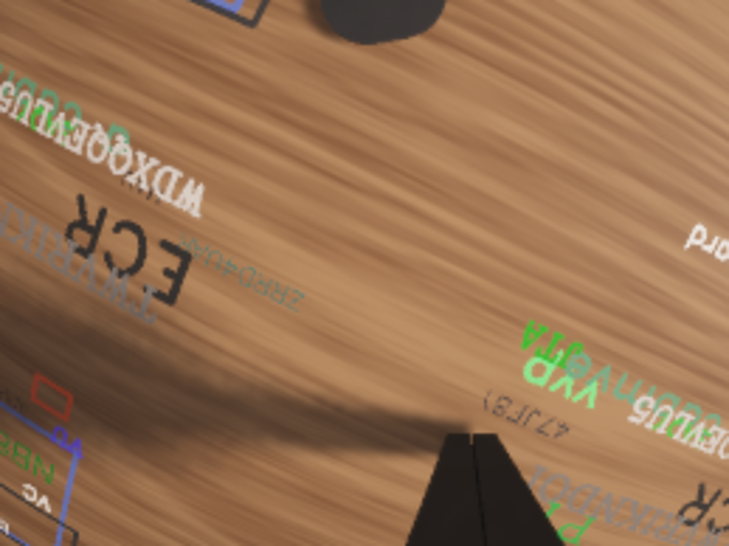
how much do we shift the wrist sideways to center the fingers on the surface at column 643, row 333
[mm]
right 41 millimetres
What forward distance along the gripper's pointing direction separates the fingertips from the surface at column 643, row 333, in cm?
0.5 centimetres
